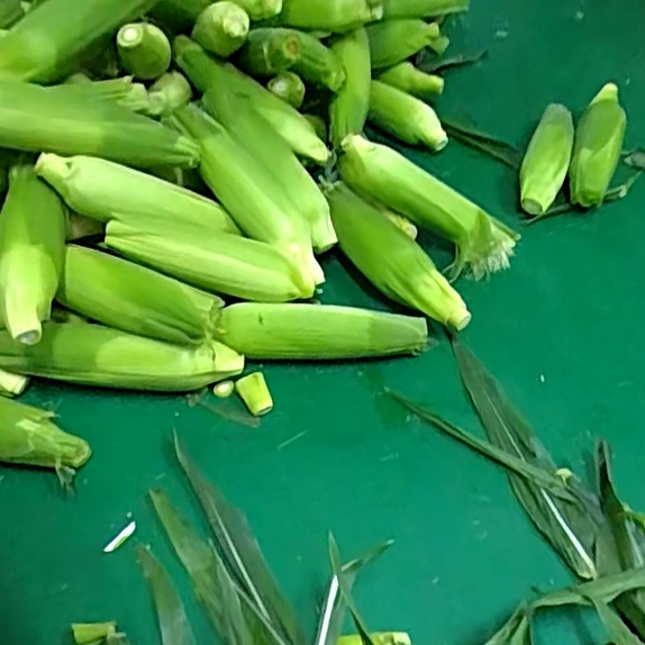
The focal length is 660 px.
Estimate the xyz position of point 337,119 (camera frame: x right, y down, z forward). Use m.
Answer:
(0.019, -0.256, 0.830)

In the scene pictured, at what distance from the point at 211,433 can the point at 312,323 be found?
0.454ft

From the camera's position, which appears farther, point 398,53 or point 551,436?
point 398,53

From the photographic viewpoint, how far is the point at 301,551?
0.521 meters

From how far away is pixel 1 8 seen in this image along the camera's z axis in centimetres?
103.7

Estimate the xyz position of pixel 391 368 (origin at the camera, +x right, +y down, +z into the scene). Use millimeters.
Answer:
(69, 45, 657)

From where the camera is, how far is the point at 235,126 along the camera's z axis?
734 mm

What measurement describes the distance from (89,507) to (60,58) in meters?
0.438

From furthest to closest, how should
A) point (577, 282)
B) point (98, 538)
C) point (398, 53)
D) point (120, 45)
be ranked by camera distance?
point (398, 53) > point (577, 282) > point (120, 45) > point (98, 538)

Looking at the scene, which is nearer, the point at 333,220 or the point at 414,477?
the point at 414,477

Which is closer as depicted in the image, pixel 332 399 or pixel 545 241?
pixel 332 399

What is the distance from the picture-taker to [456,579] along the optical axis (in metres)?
0.514

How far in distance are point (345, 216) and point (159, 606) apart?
43.0cm

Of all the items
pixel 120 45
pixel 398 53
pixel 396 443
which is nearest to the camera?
pixel 396 443

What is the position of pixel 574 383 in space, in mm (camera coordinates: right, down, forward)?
(249, 60, 652)

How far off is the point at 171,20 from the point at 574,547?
0.738 metres

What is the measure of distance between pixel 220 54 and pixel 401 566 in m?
0.578

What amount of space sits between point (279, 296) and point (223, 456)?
0.162m

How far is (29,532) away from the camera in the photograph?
53.6 cm

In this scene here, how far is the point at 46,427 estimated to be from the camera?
0.550 metres

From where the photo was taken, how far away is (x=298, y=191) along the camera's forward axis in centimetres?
70.6

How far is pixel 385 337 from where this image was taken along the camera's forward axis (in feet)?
2.083

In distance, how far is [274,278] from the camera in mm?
631
